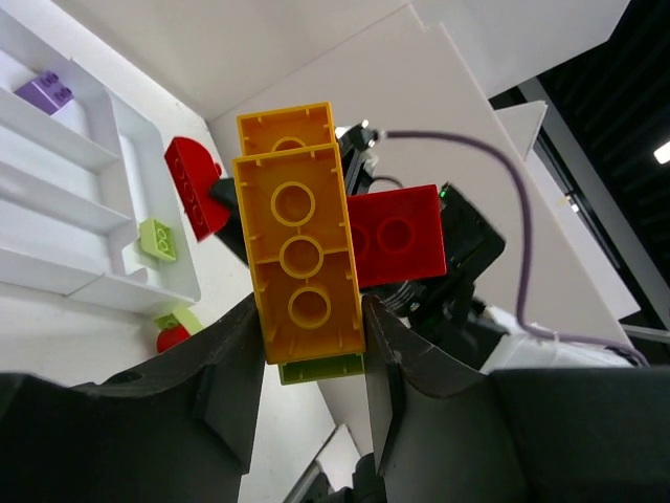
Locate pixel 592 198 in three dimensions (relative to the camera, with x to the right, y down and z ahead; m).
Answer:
(1.857, -0.427, 2.954)

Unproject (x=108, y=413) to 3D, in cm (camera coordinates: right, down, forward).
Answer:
(-2.5, 1.7, 4.4)

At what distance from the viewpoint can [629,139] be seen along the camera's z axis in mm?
2682

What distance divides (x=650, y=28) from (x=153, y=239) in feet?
9.767

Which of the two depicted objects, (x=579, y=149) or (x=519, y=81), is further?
(x=579, y=149)

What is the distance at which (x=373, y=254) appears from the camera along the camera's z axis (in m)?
0.159

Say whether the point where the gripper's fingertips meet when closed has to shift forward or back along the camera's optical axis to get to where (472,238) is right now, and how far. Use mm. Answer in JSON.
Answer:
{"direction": "forward", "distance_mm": 186}

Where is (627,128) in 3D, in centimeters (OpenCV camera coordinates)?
(192.0, -85.1, 267.4)

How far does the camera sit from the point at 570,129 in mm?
3024

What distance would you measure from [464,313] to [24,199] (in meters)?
0.376

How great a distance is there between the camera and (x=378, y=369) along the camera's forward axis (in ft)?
0.308

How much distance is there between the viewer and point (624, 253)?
113.65 inches

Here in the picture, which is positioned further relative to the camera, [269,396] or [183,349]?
[269,396]

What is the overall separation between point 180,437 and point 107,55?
70.8cm

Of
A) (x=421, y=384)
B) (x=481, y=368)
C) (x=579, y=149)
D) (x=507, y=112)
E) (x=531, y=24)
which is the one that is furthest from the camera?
(x=579, y=149)

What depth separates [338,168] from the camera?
126mm

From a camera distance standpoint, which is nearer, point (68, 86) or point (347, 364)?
point (347, 364)

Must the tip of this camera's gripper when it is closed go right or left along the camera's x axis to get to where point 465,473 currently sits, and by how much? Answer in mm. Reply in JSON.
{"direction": "right", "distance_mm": 20}

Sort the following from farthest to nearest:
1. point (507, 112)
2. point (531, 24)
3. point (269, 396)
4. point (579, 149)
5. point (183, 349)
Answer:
1. point (579, 149)
2. point (507, 112)
3. point (531, 24)
4. point (269, 396)
5. point (183, 349)

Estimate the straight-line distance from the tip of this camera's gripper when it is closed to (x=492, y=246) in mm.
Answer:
240

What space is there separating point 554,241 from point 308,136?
2.395 feet

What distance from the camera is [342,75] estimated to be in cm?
87.2

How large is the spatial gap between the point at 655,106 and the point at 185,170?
10.063 feet

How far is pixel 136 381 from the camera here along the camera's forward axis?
7.1 cm

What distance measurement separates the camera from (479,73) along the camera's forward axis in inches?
47.86

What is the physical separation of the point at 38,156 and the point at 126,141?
0.166 m

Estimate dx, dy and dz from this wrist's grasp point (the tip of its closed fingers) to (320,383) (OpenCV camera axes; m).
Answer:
(-0.027, 0.238, 0.678)
